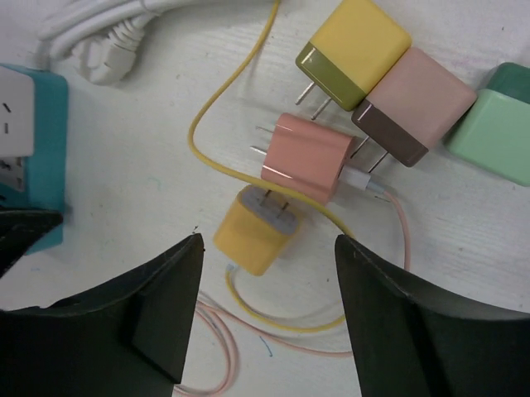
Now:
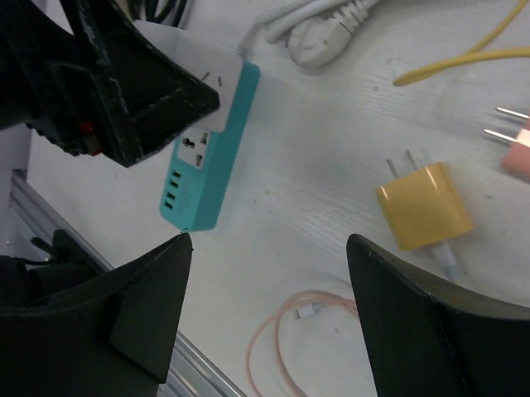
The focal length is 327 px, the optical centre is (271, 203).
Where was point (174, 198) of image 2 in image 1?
hidden
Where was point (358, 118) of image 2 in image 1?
[162, 132]
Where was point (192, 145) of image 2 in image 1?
[9, 168]
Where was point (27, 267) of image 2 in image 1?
out of view
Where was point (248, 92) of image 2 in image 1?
[57, 107]
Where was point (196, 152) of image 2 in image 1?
[15, 175]
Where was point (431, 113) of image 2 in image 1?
[219, 127]
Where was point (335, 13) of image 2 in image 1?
[110, 34]
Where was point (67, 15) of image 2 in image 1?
moved
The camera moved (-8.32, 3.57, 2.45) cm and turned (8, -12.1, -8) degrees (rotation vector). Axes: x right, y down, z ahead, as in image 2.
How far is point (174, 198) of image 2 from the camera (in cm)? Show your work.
In image 1: hidden, so can't triangulate
Depth by eye ≈ 30.1 cm
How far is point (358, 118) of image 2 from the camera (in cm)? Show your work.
In image 1: (162, 132)
Lens distortion: small
Without the rotation = (162, 132) rotated by (-8, 12.1, 8) degrees = (243, 172)
Parallax in x = 243 − 358 = -115 px
Pixels from centre = 243 − 271 = -28 px
Depth = (focal length × move right − pixels from centre × move ahead) / parallax = (327 × (-8.32) − (-28) × 2.45) / (-115) = (-2720.64 − (-68.6)) / (-115) = -2652.04 / (-115) = 23.1 cm
